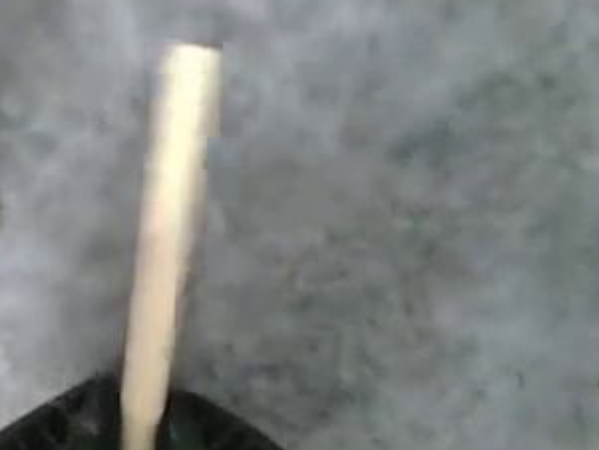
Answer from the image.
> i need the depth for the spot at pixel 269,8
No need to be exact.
~11 cm
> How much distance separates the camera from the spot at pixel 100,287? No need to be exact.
~11 cm
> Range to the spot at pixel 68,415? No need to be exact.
~11 cm
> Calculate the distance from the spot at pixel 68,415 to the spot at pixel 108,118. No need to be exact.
~4 cm
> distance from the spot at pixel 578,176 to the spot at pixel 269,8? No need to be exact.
~4 cm
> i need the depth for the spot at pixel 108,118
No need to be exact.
~11 cm
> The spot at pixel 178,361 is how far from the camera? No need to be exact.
~11 cm
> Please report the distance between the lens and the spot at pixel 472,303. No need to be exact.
~11 cm
